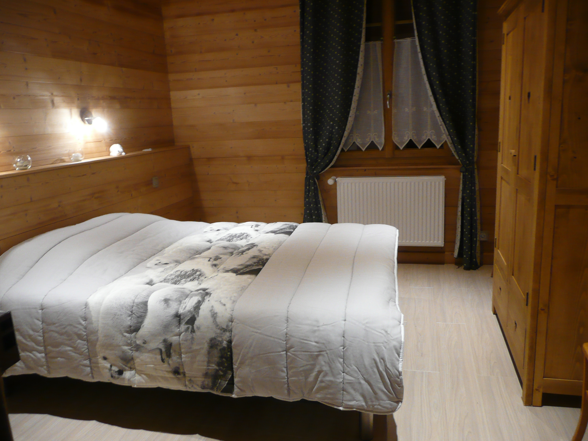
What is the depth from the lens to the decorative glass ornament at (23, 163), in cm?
278.5
